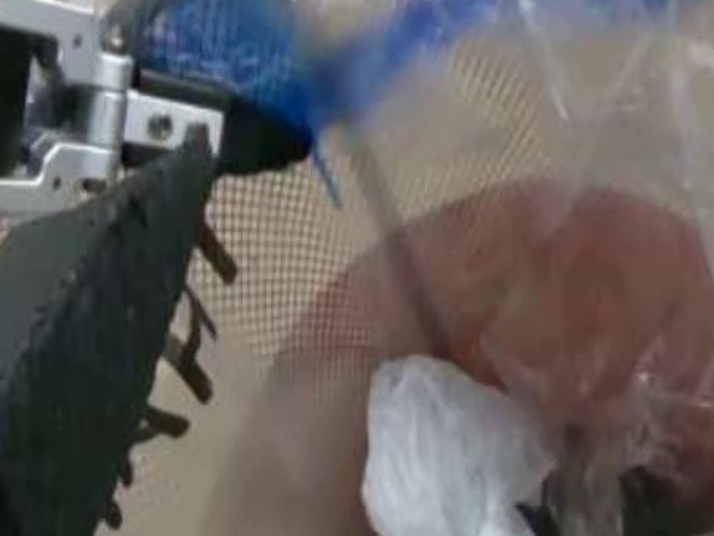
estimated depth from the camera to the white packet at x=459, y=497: 29.2 centimetres
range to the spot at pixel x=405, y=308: 29.9 centimetres
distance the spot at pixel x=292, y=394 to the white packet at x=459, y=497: 6.9 centimetres
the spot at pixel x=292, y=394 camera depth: 28.3 centimetres
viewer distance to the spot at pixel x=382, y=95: 25.3 centimetres
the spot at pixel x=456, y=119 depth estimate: 25.7 centimetres
